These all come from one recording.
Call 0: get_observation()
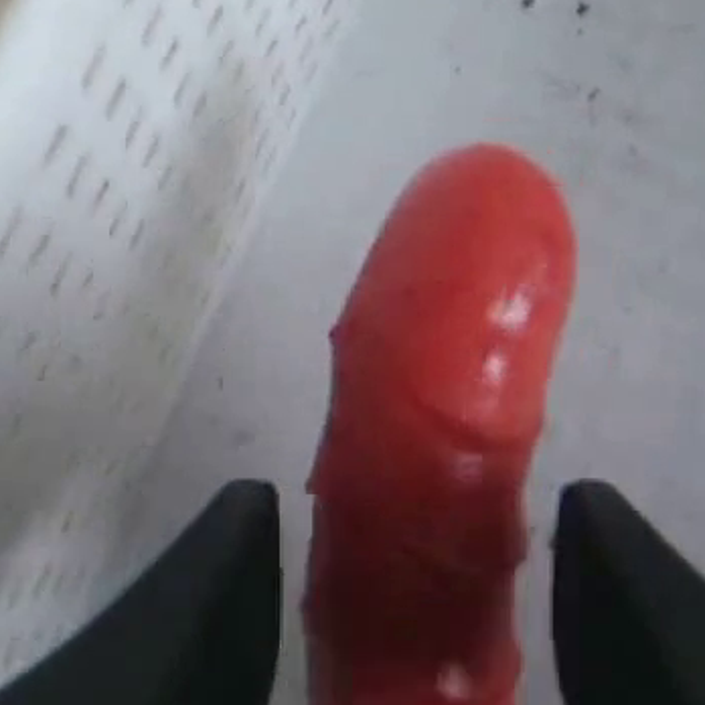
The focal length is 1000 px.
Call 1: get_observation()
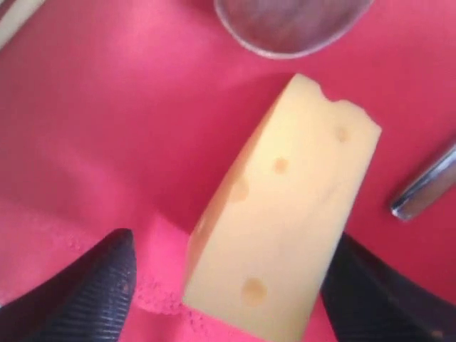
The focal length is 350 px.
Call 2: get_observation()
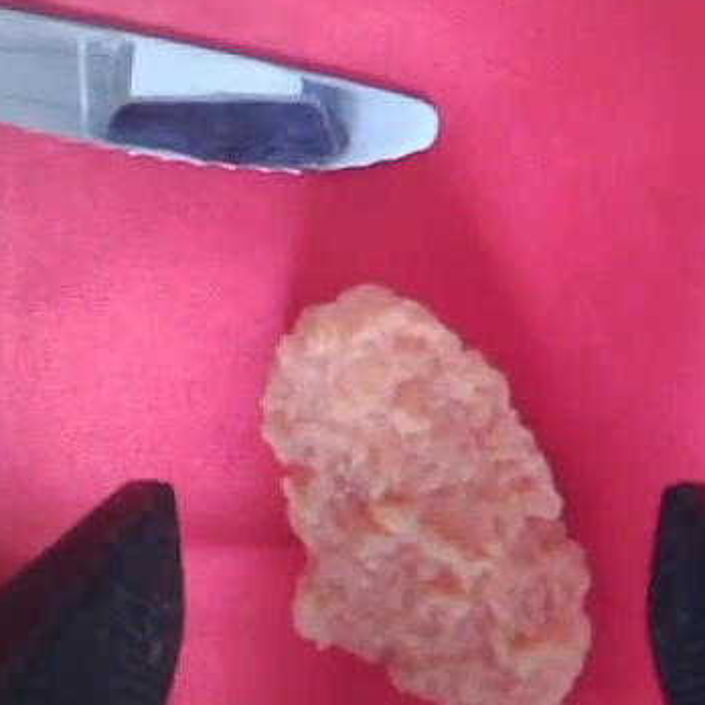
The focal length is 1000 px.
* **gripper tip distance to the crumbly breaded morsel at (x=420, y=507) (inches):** 0.6
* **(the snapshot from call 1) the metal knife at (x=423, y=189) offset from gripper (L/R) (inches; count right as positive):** 2.5
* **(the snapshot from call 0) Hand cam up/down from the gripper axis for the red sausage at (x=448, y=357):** up
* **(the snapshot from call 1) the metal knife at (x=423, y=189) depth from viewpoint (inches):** 4.6
